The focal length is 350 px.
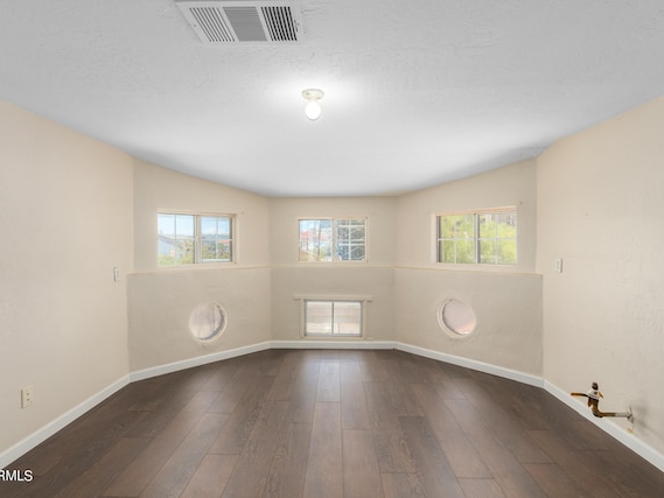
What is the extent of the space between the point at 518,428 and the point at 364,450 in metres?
1.18

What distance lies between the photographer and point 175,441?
236 centimetres

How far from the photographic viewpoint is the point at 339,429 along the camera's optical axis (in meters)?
2.54

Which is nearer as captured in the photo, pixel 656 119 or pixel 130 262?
pixel 656 119

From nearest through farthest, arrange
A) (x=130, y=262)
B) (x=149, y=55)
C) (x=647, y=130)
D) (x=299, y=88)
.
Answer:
(x=149, y=55)
(x=299, y=88)
(x=647, y=130)
(x=130, y=262)

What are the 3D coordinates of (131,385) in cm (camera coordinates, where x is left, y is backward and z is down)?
(192, -329, 131)

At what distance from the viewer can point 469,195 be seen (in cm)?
394

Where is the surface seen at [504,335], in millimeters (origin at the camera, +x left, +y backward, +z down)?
(-1746, -3575, 877)

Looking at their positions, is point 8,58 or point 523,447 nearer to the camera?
point 8,58

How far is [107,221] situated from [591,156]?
3.98m

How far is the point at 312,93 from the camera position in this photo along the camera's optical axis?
191 centimetres

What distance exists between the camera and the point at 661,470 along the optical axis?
2103mm

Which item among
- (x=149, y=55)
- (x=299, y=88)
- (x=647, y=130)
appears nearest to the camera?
(x=149, y=55)

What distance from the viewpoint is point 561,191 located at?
9.93ft

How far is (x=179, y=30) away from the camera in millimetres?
1373

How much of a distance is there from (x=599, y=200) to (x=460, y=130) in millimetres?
1154

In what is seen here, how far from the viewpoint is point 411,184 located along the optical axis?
418 centimetres

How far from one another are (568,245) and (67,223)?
156 inches

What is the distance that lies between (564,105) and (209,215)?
358cm

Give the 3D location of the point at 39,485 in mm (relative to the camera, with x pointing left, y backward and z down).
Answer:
(1630, -1902, 1318)

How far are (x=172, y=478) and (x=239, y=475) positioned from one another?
38 cm

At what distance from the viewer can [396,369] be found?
12.6 ft
